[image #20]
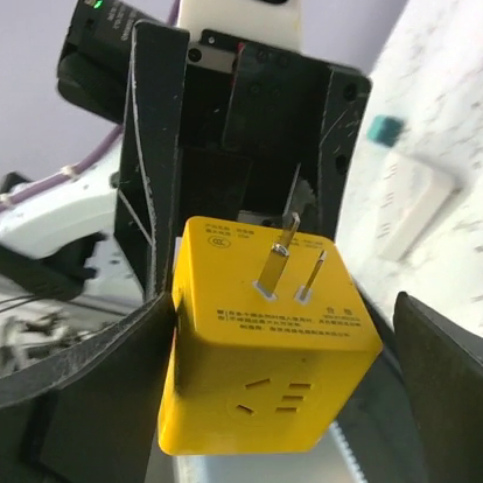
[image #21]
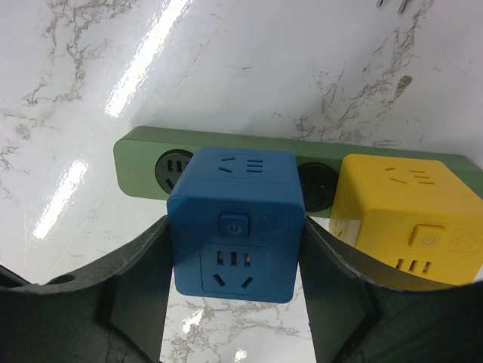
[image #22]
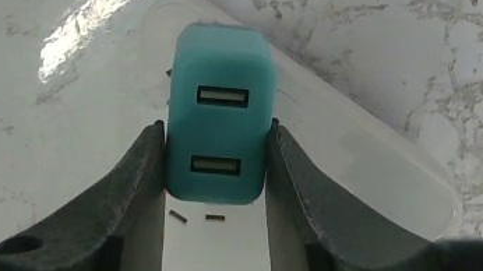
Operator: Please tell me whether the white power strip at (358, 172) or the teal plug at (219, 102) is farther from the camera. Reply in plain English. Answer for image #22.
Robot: From the camera's viewpoint, the farther of the white power strip at (358, 172) and the teal plug at (219, 102) is the white power strip.
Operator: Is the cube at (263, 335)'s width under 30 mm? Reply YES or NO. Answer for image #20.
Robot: NO
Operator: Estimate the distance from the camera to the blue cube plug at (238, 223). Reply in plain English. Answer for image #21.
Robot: The range from the camera to the blue cube plug at (238, 223) is 127 mm.
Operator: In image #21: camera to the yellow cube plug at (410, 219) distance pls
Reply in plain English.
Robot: Relative to the camera, the yellow cube plug at (410, 219) sits at a depth of 130 mm.
